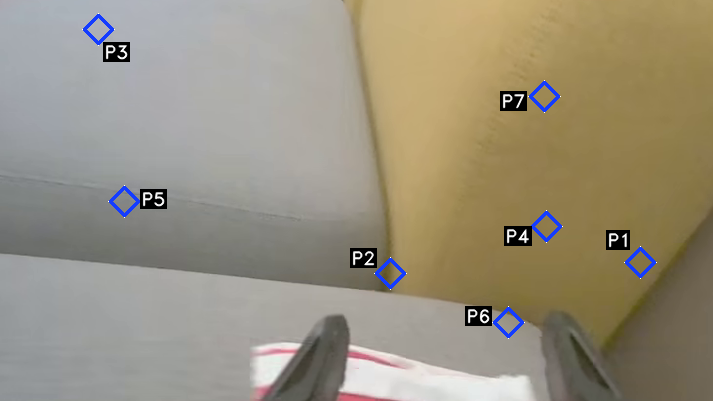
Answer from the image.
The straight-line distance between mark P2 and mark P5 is 11.5 inches.
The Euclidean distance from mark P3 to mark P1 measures 30.6 inches.
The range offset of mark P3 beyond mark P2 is 6.3 inches.
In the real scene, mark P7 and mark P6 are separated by 8.0 inches, point to point.
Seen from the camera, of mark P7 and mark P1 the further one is mark P1.
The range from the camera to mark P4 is 18.6 inches.
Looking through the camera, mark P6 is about 16.7 inches away.
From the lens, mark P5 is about 20.4 inches away.
